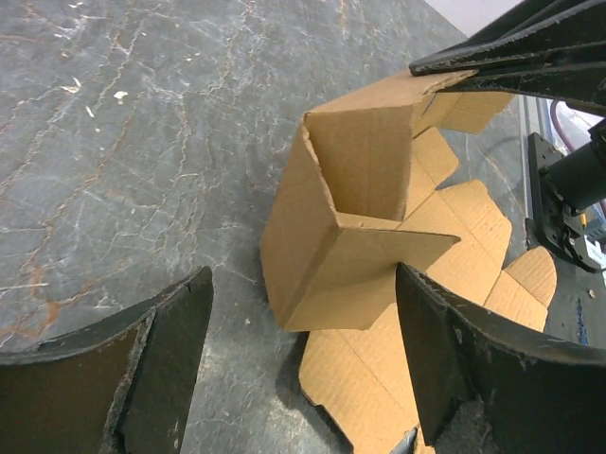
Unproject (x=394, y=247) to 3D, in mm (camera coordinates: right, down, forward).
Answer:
(32, 7, 138)

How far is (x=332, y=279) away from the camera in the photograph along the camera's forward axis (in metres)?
0.148

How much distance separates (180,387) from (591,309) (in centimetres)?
40.1

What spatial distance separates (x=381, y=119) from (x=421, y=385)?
0.088 metres

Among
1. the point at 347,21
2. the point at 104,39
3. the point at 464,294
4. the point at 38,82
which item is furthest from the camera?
the point at 347,21

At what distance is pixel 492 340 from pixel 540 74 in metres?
0.120

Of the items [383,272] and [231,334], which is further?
[231,334]

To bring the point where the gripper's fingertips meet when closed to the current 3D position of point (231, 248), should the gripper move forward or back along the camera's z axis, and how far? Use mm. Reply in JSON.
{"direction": "forward", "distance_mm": 61}

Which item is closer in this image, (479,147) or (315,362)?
(315,362)

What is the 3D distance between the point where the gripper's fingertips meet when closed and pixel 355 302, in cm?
3.3

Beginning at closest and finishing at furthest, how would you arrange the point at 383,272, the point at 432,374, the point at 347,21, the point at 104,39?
the point at 432,374, the point at 383,272, the point at 104,39, the point at 347,21

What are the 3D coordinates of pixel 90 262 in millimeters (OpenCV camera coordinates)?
(-102, 16, 172)

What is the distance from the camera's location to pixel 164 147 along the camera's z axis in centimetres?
22.0

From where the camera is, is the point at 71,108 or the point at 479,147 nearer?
the point at 71,108

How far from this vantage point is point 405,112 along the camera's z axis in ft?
0.398

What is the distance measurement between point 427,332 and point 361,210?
0.163 feet

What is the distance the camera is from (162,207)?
0.663 feet

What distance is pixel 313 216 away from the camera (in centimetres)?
13.7

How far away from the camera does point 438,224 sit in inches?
12.11

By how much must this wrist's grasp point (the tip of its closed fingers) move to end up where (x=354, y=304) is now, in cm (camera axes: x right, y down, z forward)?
(2.3, 1.5, 2.1)

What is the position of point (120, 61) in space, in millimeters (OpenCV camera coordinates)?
(-120, -106, 235)

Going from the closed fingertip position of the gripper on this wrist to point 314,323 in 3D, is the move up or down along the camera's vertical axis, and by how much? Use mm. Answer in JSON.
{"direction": "down", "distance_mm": 26}

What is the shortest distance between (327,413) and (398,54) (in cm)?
39.3

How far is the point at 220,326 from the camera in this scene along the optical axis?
18.7cm

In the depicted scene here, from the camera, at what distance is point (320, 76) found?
33.3 centimetres

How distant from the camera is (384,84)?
0.167m

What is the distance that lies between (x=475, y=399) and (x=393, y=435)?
0.144 metres
